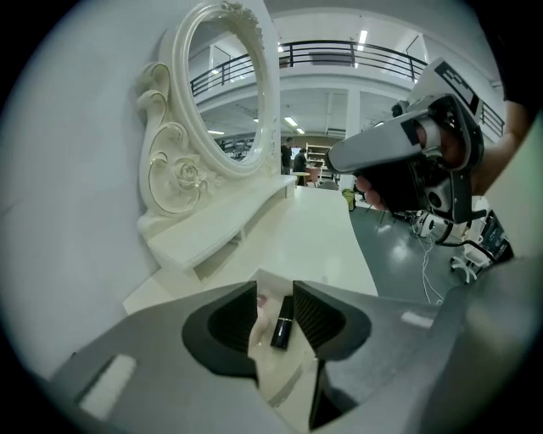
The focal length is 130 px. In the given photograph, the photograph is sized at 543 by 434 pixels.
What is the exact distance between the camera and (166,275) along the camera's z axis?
8.21 inches

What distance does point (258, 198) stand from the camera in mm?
369

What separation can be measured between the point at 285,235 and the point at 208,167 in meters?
0.278

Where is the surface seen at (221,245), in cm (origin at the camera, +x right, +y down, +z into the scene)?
(-8.4, 4.5, 19.8)

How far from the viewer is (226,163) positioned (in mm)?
335

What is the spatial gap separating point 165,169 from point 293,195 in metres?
0.589

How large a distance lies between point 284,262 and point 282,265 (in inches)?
0.43

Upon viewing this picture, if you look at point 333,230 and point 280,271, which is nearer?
point 280,271

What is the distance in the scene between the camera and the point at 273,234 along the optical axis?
367 mm

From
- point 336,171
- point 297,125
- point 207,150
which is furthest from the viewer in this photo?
point 297,125

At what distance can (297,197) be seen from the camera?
66.5 cm

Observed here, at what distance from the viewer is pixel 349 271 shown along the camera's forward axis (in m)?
0.240

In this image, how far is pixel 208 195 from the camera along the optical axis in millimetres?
309

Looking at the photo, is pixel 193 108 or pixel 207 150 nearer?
pixel 193 108

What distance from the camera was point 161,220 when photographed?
0.200m

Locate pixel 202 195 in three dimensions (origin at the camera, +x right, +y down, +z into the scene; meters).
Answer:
(-0.174, -0.056, 0.291)

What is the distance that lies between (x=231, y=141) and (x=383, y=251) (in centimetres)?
434.6
